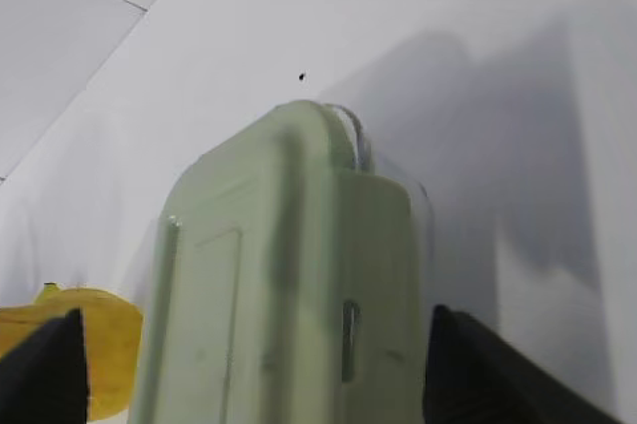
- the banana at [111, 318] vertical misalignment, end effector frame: 112 millimeters down
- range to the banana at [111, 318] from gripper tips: 225 millimeters
